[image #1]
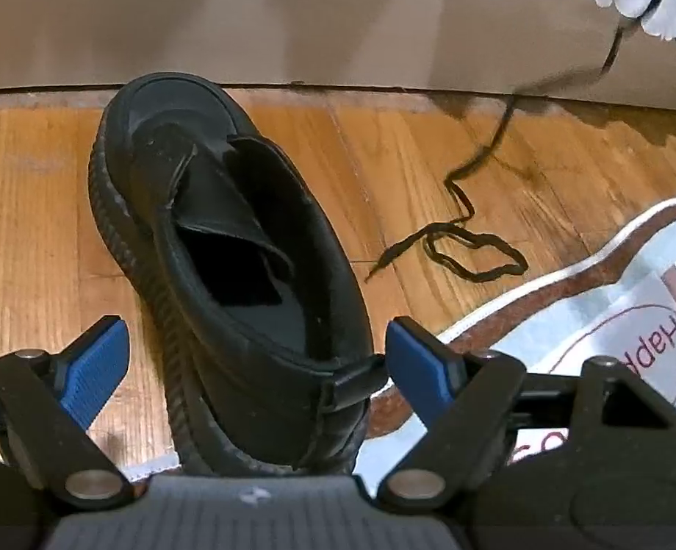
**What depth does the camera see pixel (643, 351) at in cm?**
41.0 cm

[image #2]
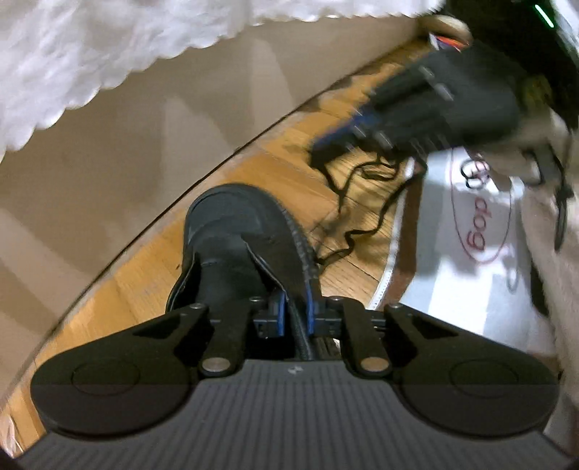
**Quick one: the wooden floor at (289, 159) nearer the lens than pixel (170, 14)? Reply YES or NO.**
NO

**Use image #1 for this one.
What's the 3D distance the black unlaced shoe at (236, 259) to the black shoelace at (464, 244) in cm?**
22.8 cm

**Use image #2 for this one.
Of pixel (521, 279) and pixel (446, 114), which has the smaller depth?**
pixel (446, 114)

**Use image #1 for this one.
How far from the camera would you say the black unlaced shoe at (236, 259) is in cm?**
23.2 cm

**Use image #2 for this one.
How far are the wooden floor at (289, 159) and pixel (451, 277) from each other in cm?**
25.8 cm

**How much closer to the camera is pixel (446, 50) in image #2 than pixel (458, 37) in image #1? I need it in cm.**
30.7 cm

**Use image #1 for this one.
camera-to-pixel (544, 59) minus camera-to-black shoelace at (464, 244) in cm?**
11.2 cm

